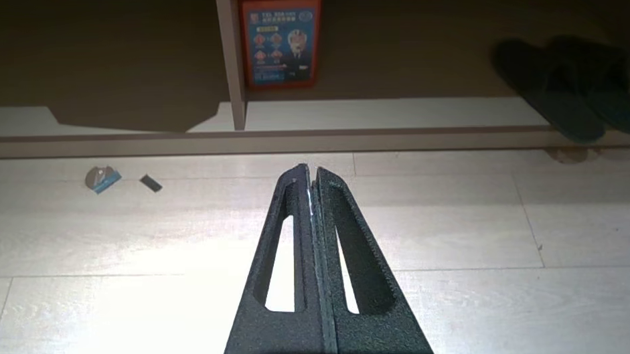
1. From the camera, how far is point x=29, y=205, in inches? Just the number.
30.7
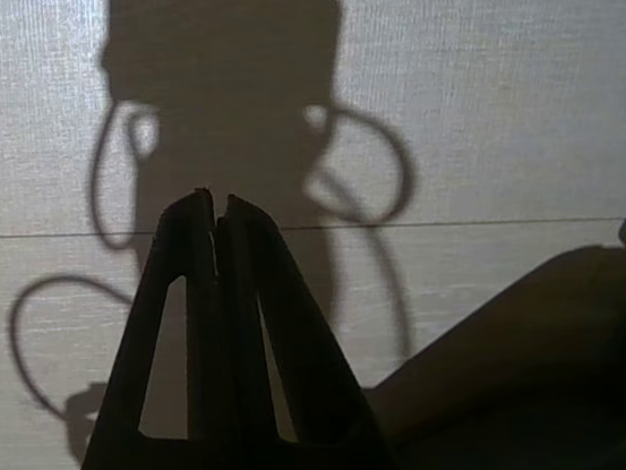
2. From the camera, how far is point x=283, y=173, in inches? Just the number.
18.0
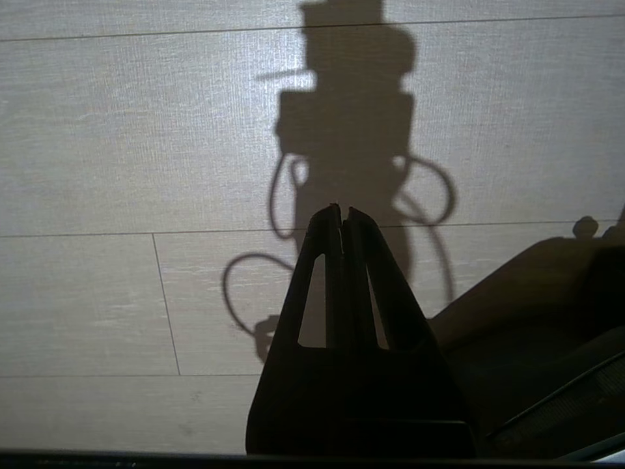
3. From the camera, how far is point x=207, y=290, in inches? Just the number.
19.4
